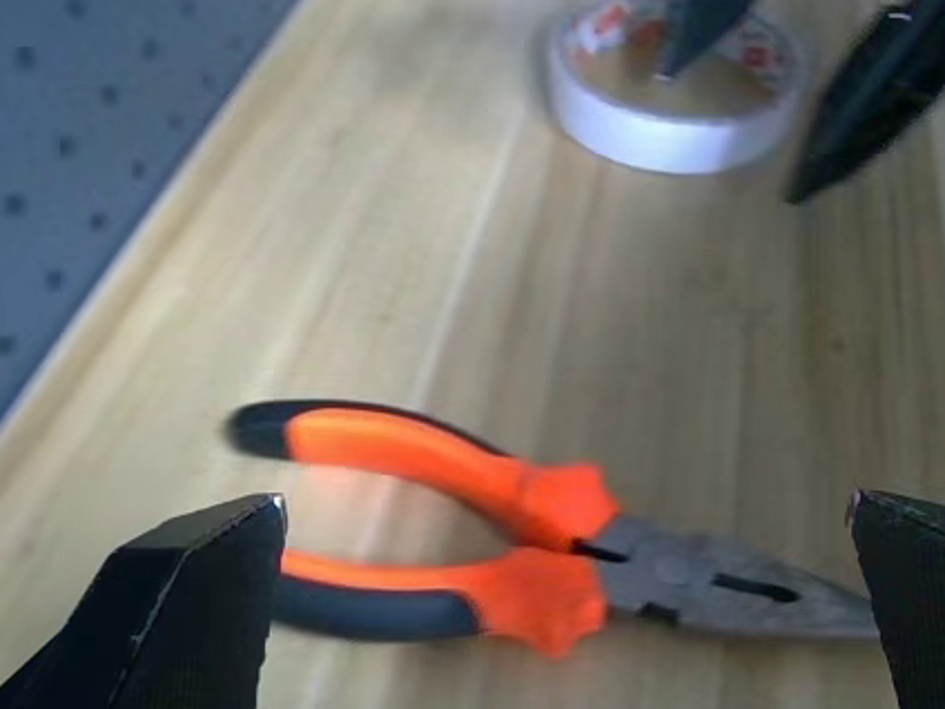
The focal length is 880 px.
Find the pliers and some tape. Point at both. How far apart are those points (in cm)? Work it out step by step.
Pliers: at (544, 551), depth ≈ 17.6 cm
Tape: at (678, 74), depth ≈ 28.6 cm
Offset across the image ≈ 15.3 cm
Depth offset = 28.6 − 17.6 = 11.0 cm
Distance = √(offset across the image² + depth offset²) = √(15.3² + 11.0²) = 18.8 cm
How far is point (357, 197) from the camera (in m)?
0.260
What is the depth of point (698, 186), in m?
0.268
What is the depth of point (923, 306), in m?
0.238
